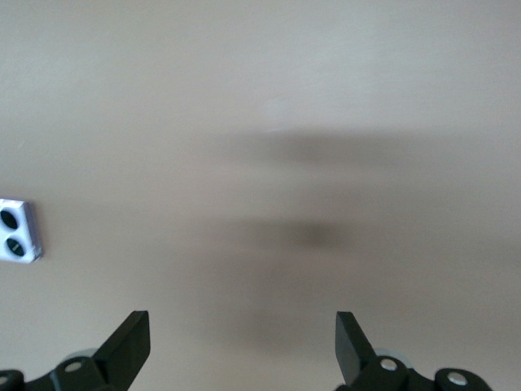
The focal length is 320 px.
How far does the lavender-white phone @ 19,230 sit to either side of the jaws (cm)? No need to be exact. 32 centimeters to the left to line up with the lavender-white phone @ 19,230.
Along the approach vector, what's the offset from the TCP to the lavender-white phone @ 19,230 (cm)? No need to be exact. Looks like 25 centimeters.
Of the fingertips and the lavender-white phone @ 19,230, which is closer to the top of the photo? The lavender-white phone @ 19,230 is nearer the top of the photo than the fingertips.
